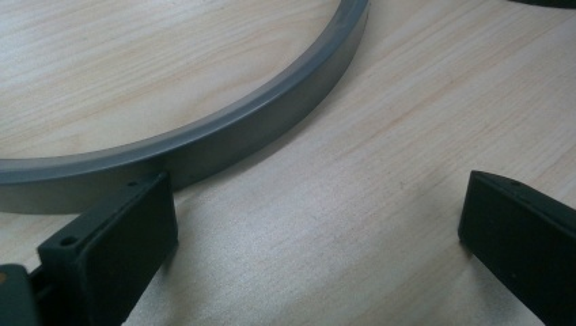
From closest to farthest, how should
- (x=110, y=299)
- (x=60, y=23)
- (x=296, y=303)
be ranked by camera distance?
(x=110, y=299)
(x=296, y=303)
(x=60, y=23)

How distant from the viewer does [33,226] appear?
0.099 metres

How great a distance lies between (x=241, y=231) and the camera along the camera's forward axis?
9.9 centimetres

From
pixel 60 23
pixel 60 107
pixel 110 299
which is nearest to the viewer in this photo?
pixel 110 299

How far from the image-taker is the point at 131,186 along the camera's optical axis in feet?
0.242

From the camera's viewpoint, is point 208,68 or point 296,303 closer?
point 296,303

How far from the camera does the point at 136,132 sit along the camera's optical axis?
0.380 feet

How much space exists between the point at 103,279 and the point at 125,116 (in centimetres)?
8.1

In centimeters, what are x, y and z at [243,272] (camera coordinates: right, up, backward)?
(-1.4, -3.5, -9.3)

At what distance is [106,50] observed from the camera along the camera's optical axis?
0.136m

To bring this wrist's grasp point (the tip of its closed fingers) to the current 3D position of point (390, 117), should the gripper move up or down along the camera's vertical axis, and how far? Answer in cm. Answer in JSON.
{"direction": "up", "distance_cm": 2.6}

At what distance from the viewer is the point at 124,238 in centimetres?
6.3

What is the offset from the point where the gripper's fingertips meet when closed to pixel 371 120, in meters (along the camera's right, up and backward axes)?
(0.024, 0.025, -0.005)

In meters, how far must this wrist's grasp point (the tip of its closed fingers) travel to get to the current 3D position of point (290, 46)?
0.066

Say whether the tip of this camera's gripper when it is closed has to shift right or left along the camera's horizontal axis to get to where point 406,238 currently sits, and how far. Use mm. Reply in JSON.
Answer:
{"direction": "right", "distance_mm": 30}

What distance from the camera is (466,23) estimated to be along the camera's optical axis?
14.4cm

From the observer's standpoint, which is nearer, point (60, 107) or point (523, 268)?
point (523, 268)

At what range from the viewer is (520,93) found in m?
0.125

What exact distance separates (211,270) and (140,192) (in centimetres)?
3.7

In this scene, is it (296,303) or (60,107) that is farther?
(60,107)

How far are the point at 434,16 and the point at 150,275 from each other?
164 mm

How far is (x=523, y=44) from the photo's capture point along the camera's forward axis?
5.43 inches

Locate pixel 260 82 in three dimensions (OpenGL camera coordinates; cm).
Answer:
(-1.2, 3.5, -12.7)

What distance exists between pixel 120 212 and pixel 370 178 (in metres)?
0.079

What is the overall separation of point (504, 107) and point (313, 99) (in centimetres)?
8.0

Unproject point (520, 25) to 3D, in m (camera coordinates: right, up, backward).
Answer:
(0.114, 0.068, -0.143)

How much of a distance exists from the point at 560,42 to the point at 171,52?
182 mm
